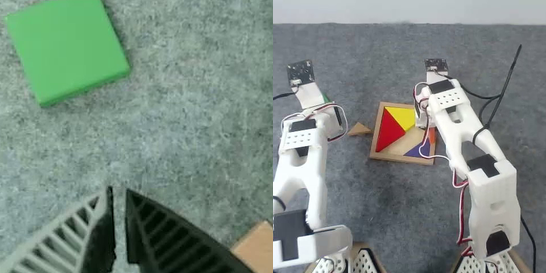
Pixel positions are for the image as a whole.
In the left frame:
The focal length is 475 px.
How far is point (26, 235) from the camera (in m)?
0.168
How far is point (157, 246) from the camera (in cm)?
10.6
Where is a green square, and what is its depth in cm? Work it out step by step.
Position in the image: (64, 44)
Edges: (21, 62), (113, 27)
Size in the image = sqrt((113 - 21)^2 + (62 - 27)^2) = 98 px
Actual size: about 3.6 cm
Distance = focal length * actual size / size in the image = 475 * 3.6 / 98 = 17.4 cm
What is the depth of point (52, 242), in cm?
10.5
